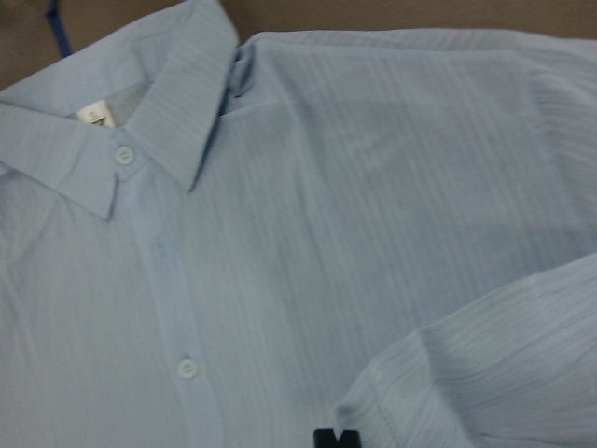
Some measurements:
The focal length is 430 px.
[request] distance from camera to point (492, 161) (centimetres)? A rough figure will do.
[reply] 23 centimetres
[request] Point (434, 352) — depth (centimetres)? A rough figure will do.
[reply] 19 centimetres
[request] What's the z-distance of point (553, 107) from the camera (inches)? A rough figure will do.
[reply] 9 inches
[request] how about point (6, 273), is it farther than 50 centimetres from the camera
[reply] no
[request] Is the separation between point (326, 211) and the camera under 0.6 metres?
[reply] yes
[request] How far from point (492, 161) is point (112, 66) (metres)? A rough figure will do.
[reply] 0.25 metres
